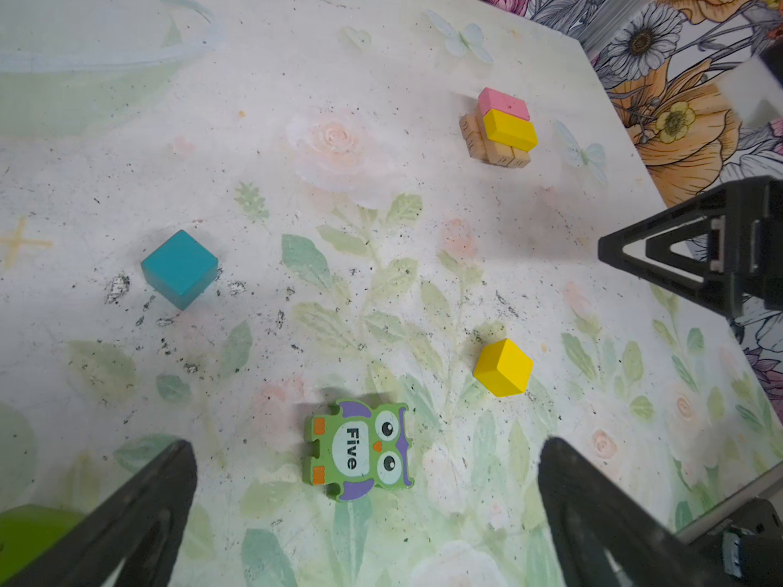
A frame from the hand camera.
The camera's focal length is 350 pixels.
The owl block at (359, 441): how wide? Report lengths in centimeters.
6.4 cm.
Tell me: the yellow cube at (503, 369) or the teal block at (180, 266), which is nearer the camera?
The teal block.
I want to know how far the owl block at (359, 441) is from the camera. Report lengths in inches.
8.9 in.
